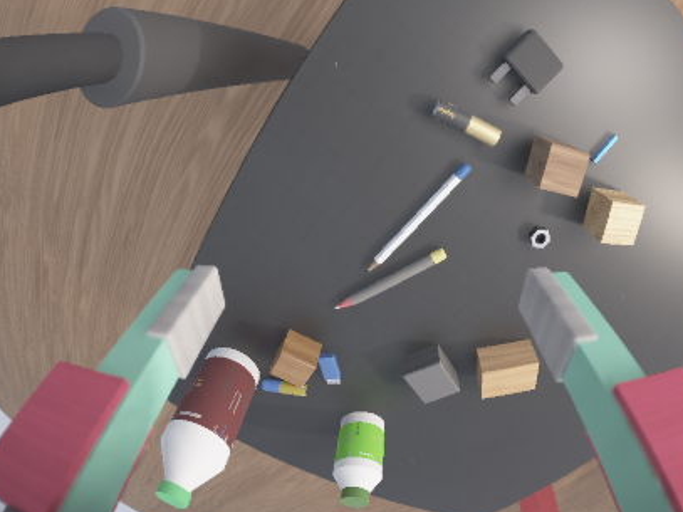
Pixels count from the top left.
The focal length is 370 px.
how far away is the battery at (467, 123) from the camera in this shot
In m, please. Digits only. 0.232
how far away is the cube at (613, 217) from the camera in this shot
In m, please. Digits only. 0.226
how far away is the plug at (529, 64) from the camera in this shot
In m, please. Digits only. 0.204
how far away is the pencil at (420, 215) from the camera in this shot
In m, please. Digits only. 0.277
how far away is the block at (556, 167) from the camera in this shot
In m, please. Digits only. 0.218
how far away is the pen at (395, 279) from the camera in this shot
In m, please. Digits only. 0.305
